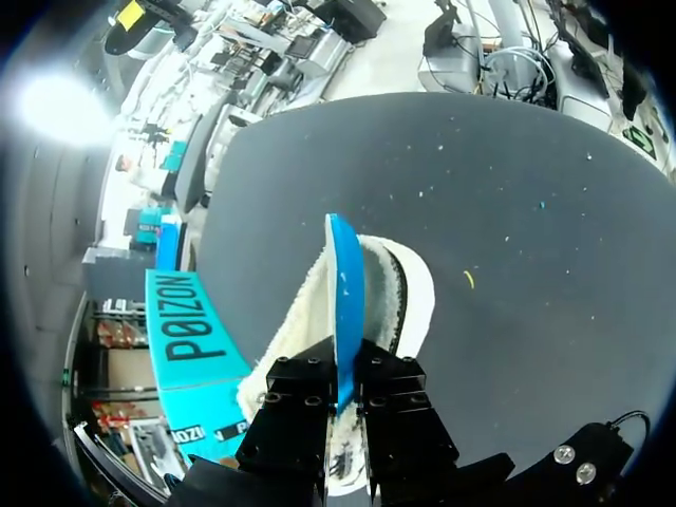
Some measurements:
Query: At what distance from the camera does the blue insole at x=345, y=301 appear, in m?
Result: approximately 0.093 meters
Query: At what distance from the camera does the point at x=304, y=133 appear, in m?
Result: approximately 0.262 meters
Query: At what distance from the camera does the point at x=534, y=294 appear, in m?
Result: approximately 0.101 meters
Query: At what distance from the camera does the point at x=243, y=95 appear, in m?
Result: approximately 2.060 meters
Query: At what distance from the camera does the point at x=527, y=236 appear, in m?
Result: approximately 0.107 meters
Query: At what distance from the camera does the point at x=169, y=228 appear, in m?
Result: approximately 1.017 meters
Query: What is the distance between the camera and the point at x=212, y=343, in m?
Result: approximately 0.312 meters
